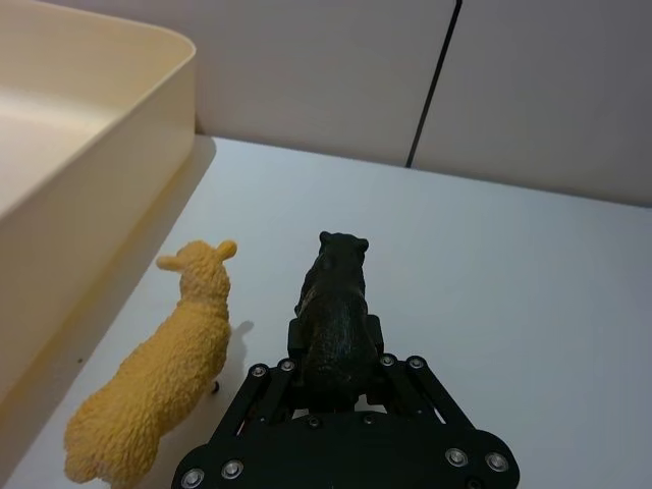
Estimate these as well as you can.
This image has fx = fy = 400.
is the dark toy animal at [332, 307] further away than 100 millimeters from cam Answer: Yes.
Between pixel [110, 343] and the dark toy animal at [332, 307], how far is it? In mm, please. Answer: It's about 119 millimeters.
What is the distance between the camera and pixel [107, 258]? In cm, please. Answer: Roughly 21.2 centimeters.
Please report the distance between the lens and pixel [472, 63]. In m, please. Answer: Its depth is about 0.289 meters.
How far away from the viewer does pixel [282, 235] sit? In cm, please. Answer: Depth: 26.3 centimeters.
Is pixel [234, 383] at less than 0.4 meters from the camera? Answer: Yes.
